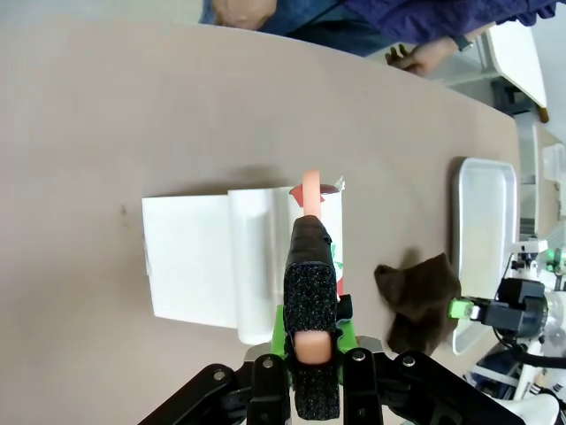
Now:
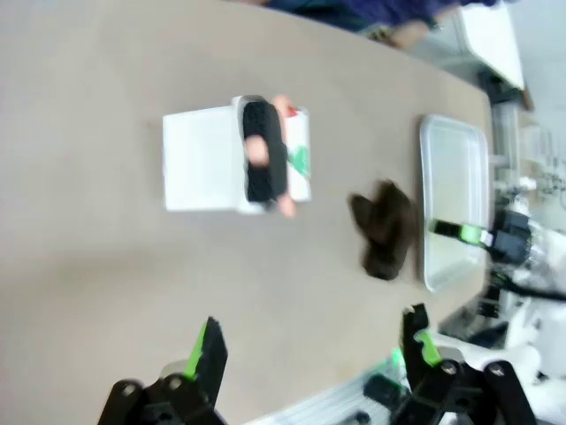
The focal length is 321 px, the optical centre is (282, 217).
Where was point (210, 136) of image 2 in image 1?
[203, 235]
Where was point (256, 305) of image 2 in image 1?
hidden
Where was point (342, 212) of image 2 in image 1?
[367, 288]
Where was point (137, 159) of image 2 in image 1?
[112, 257]
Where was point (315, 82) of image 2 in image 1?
[339, 132]
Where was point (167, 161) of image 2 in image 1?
[151, 258]
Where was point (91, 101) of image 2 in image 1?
[48, 182]
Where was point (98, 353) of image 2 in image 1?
out of view
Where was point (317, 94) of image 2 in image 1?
[342, 147]
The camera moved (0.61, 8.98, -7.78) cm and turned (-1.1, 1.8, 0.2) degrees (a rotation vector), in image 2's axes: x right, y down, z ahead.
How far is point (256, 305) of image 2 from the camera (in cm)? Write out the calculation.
In image 1: hidden, so can't triangulate
Depth by eye ≈ 40.7 cm
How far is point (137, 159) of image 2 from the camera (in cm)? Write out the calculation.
In image 1: (112, 257)
Lens distortion: too large to triangulate
Depth by eye ≈ 31.3 cm
